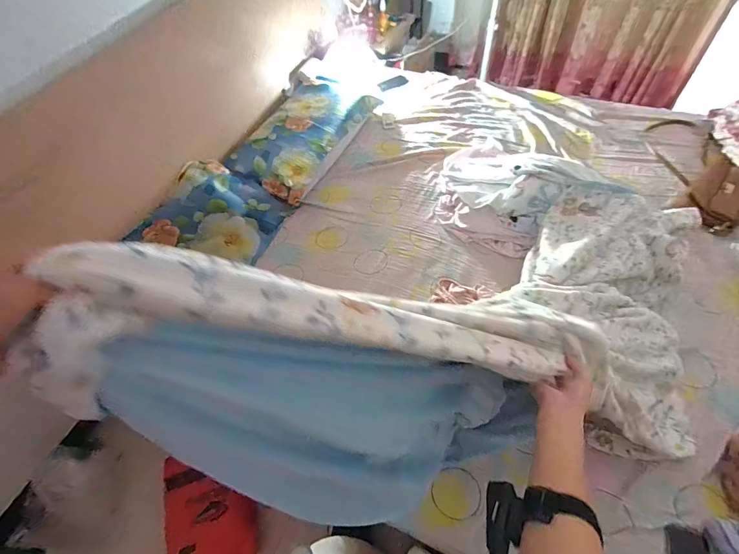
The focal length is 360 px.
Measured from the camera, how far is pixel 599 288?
0.95 meters

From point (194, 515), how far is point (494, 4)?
116.65 inches

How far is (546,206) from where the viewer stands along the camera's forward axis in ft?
3.81

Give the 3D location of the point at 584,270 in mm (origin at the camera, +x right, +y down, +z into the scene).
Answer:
(580, -17, 971)

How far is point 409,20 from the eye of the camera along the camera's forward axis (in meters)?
2.37

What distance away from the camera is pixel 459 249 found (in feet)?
4.16

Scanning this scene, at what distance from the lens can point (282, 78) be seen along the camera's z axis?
1960mm

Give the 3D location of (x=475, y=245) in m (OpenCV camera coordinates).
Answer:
(0.369, -0.112, 1.256)

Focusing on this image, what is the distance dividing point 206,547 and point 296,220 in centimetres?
113.1

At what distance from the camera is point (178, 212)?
117.5 centimetres

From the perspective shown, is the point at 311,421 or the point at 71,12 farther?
the point at 71,12

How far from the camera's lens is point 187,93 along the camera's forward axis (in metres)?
1.68

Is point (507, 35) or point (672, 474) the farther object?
point (507, 35)

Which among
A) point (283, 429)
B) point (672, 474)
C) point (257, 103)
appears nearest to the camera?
point (283, 429)

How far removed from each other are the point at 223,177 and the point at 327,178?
390 millimetres

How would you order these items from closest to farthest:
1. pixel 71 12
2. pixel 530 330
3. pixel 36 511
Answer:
pixel 530 330 < pixel 71 12 < pixel 36 511

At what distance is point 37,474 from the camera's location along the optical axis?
1.25 meters

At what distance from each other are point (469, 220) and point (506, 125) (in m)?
0.64

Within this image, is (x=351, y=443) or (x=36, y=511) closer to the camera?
(x=351, y=443)

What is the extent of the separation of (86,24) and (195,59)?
2.311ft

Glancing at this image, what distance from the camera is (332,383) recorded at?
2.079 feet

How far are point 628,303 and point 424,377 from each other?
647 mm

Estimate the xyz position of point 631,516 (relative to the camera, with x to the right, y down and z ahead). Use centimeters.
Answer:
(58.4, 53.5, 80.2)
